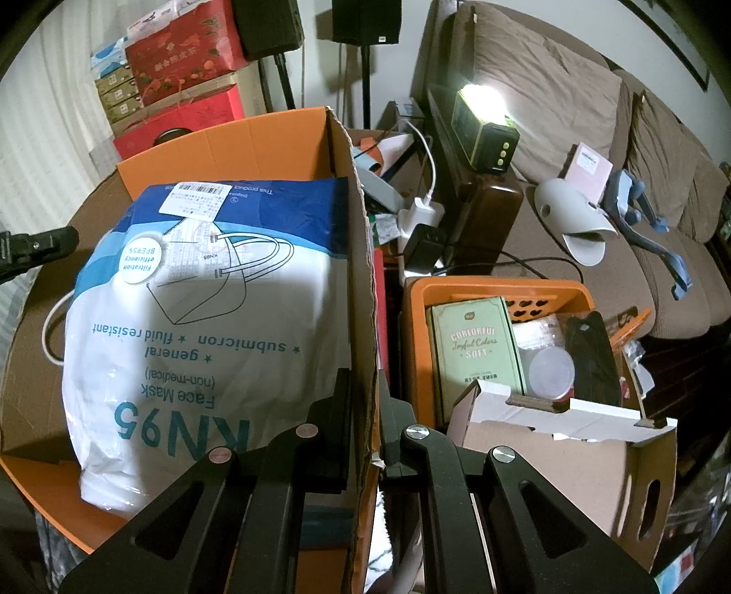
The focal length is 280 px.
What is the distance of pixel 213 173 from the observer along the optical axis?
0.229m

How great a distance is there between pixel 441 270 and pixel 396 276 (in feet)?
0.237

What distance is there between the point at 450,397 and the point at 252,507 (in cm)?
21.1

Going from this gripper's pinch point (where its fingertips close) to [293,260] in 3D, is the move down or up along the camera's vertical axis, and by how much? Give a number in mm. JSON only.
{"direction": "up", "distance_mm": 59}

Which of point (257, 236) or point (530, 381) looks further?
point (530, 381)

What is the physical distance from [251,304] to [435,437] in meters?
0.099

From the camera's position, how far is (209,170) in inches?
8.82

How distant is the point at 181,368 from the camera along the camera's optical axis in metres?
0.108

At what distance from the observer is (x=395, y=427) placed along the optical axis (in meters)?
0.082

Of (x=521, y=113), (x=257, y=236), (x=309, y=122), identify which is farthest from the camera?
(x=521, y=113)

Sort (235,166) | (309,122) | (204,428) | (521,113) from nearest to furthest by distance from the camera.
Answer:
1. (204,428)
2. (309,122)
3. (235,166)
4. (521,113)

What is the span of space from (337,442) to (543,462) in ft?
0.731

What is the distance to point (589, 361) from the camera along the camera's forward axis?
9.02 inches

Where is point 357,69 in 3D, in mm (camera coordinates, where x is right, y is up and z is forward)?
(-1, 806, 723)

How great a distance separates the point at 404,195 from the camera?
21.42 inches

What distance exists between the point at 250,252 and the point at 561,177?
0.816 meters

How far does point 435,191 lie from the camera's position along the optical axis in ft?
1.457

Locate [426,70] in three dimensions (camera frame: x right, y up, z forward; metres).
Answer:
(0.229, 0.780, 0.680)

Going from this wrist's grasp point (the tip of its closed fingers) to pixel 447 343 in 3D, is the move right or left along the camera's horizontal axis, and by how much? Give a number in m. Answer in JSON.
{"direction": "right", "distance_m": 0.083}

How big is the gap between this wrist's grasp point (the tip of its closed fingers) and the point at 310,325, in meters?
0.035

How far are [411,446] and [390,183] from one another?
1.868ft

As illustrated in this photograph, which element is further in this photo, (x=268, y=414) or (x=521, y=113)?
(x=521, y=113)

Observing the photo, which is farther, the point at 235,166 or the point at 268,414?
the point at 235,166

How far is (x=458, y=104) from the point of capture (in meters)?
0.359

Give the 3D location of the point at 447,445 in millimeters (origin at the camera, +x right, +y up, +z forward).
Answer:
(26, -41, 71)

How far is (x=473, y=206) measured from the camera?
0.339 meters

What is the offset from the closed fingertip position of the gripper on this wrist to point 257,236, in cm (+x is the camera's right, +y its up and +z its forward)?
(-5.5, 7.2, 1.3)
